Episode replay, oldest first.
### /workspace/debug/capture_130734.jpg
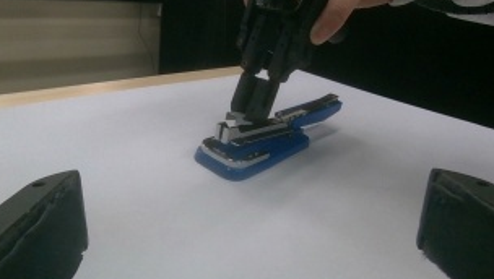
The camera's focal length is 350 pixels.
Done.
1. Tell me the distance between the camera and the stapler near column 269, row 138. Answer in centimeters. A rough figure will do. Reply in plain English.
The stapler near column 269, row 138 sits 35 cm from the camera.
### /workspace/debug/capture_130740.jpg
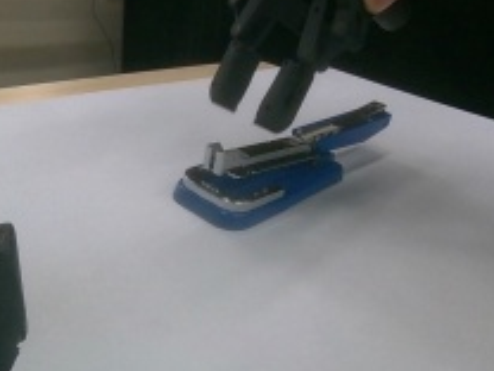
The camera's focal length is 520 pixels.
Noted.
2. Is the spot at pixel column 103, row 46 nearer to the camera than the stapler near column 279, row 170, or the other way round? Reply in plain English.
In the comparison between the stapler near column 279, row 170 and the spot at pixel column 103, row 46, the closer to the camera is the stapler near column 279, row 170.
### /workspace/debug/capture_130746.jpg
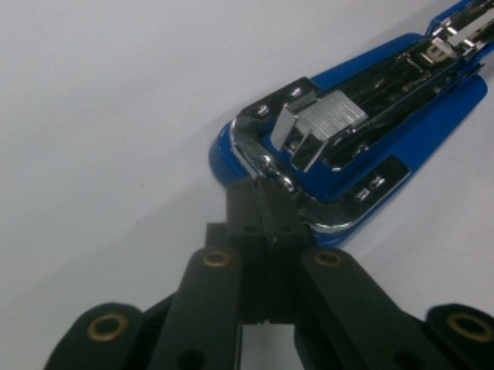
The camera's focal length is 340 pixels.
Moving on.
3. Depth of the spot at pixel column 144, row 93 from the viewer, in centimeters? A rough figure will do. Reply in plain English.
The scene depth at the spot at pixel column 144, row 93 is 13 cm.
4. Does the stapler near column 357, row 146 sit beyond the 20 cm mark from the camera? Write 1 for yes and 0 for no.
0
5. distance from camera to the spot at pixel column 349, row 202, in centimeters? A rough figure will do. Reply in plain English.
The distance between the lens and the spot at pixel column 349, row 202 is 11 cm.
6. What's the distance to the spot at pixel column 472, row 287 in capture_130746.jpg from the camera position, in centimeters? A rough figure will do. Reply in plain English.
In camera coordinates, the spot at pixel column 472, row 287 in capture_130746.jpg has a depth of 12 cm.
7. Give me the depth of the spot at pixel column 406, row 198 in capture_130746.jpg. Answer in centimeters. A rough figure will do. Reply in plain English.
From where the picture was taken, the spot at pixel column 406, row 198 in capture_130746.jpg is about 13 cm away.
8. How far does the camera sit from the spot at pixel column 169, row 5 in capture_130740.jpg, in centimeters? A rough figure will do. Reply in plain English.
The spot at pixel column 169, row 5 in capture_130740.jpg lies at roughly 152 cm from the camera.
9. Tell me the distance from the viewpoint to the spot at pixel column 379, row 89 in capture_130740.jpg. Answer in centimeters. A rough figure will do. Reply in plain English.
Looking through the camera, the spot at pixel column 379, row 89 in capture_130740.jpg is about 66 cm away.
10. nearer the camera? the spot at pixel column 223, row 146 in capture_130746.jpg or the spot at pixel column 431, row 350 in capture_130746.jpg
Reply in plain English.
The nearer to the camera, of the spot at pixel column 223, row 146 in capture_130746.jpg and the spot at pixel column 431, row 350 in capture_130746.jpg, is the spot at pixel column 431, row 350 in capture_130746.jpg.
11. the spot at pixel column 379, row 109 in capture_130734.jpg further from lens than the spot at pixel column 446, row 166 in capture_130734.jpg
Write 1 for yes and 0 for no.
1
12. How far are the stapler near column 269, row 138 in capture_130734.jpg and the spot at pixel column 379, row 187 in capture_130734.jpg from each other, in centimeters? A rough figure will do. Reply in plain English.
Measured point to point, the stapler near column 269, row 138 in capture_130734.jpg and the spot at pixel column 379, row 187 in capture_130734.jpg are 11 cm apart.
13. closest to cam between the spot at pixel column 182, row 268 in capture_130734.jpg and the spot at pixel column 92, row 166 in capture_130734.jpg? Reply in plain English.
The nearer to the camera, of the spot at pixel column 182, row 268 in capture_130734.jpg and the spot at pixel column 92, row 166 in capture_130734.jpg, is the spot at pixel column 182, row 268 in capture_130734.jpg.
